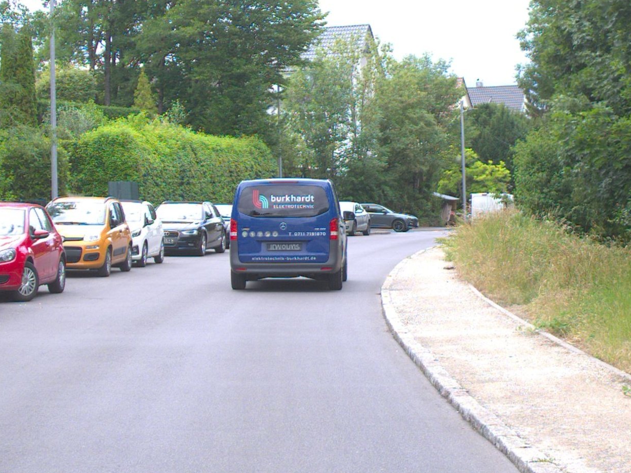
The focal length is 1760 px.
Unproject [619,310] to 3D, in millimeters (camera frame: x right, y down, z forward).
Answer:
(3049, 737, 17669)

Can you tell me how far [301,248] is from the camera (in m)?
28.3

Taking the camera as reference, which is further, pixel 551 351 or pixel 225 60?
pixel 225 60

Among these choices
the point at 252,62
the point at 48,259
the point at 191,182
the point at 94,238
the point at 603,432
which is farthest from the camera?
the point at 252,62

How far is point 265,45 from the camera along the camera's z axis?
243ft

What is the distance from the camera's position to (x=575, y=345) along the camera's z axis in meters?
17.0

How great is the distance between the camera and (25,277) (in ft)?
83.3

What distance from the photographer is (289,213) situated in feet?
92.3

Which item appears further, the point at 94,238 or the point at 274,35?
the point at 274,35

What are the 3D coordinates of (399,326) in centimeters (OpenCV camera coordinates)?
(102, 108, 2128)

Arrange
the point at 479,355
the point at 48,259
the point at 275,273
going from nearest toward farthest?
the point at 479,355 < the point at 48,259 < the point at 275,273

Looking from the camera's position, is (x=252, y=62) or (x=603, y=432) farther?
(x=252, y=62)

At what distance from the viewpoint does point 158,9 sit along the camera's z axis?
7573 centimetres

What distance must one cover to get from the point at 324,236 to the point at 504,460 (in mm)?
17762

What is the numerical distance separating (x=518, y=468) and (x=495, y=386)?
4.03 meters

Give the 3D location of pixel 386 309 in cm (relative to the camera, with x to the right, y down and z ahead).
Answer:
(100, 102, 2470)

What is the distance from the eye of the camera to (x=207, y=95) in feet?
248

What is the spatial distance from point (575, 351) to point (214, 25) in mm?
55712

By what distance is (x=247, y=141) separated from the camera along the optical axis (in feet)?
223

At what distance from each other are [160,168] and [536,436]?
43.6 meters

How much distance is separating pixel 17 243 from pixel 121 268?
323 inches

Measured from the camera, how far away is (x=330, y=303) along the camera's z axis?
1029 inches

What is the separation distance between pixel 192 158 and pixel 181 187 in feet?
7.68
